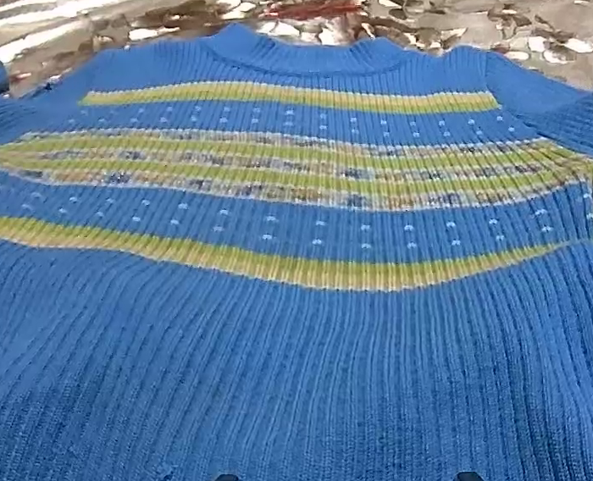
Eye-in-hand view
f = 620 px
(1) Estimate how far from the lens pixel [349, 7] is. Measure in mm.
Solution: approximately 538 mm
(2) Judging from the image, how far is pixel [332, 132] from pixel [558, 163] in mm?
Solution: approximately 132 mm
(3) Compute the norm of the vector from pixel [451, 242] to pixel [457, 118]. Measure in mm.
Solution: approximately 121 mm
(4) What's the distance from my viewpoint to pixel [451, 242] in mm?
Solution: approximately 290 mm
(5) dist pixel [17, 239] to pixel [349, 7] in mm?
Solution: approximately 366 mm
